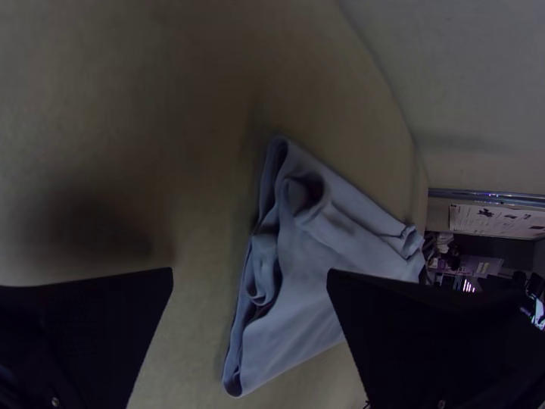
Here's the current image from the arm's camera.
[request] the depth at the spot at pixel (243,197)? Answer in a sentence.
[reply] The camera is 0.161 metres from the spot at pixel (243,197).
[request] So how far away from us is the spot at pixel (182,334) in this picture? Answer in a sentence.
[reply] That's 0.134 metres.
[request] how much deeper in the frame is the spot at pixel (350,64) than the spot at pixel (68,229)
Tell me briefly.
[reply] Looks like 0.201 metres.
[request] Please tell me the depth of the spot at pixel (146,324) as seen from the camera. Tell me briefly.
[reply] 0.076 metres.
[request] What's the camera depth reading for the spot at pixel (194,24)? Answer in a sentence.
[reply] The spot at pixel (194,24) sits about 0.119 metres away.
[request] What is the distance between the camera and the spot at pixel (383,289)? Tell me briefly.
[reply] Roughly 0.068 metres from the viewpoint.
[request] In the actual world, the spot at pixel (243,197) is how far from the spot at pixel (350,64)? Tell me briefly.
[reply] Just about 0.243 metres.
